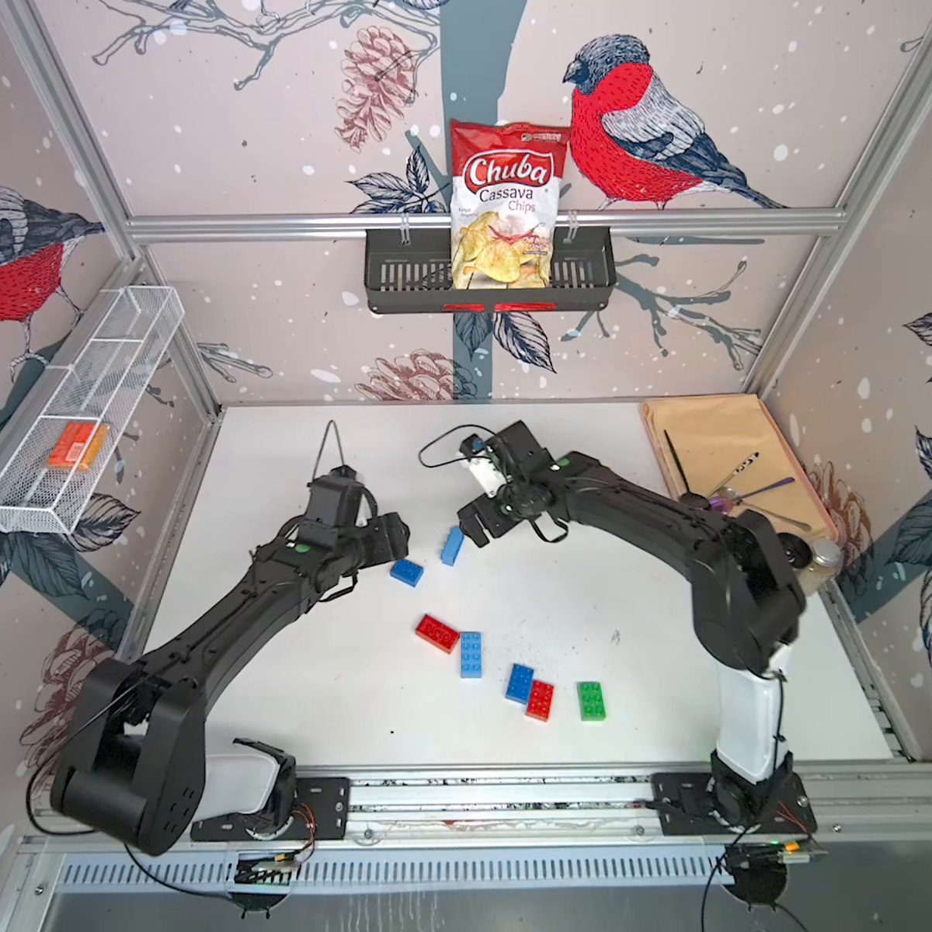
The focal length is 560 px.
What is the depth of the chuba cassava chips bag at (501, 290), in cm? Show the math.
Real size ≈ 14.8 cm
Opposite edges: (455, 289), (547, 290)
Size in pixels = √((547 - 455)² + (290 - 289)²) = 92 px
Distance = focal length · real size / size in pixels = 560 · 14.8 / 92 = 90.1 cm
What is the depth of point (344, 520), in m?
0.694
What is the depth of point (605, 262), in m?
0.940
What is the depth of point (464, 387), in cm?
126.4
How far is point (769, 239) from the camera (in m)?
1.018
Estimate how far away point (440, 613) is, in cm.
92.2
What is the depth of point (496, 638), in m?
0.897
